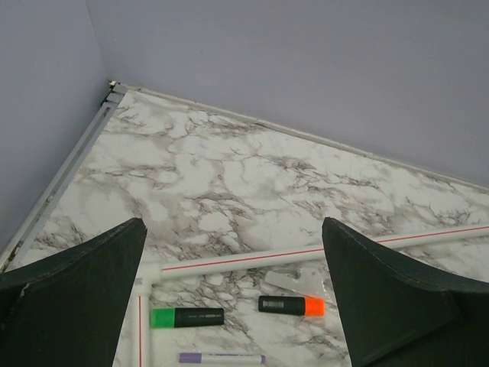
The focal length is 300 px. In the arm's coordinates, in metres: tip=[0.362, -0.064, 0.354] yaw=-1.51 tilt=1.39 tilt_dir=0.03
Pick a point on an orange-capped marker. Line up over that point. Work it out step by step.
Orange-capped marker: pixel (301, 306)
Where the gripper would land: (205, 310)
Offset right in the picture ≈ 0.149 m
Offset up in the picture ≈ 0.010 m
Picture right, in the arm's axes = (cos(yaw), sin(yaw)) = (cos(-1.51), sin(-1.51)) = (0.061, -0.998)
Picture up, in the arm's axes = (-sin(yaw), cos(yaw)) = (0.998, 0.061)
Move = offset right × picture right + offset up × picture up = 0.149 × (0.061, -0.998) + 0.010 × (0.998, 0.061) = (0.019, -0.148) m
Goal = tip + move = (0.362, -0.064) + (0.019, -0.148) = (0.381, -0.212) m
Length of the move = √(0.019² + (-0.148)²) = 0.149 m
Lined up to begin with (within 0.02 m)? 0.149 ≥ 0.02, so no
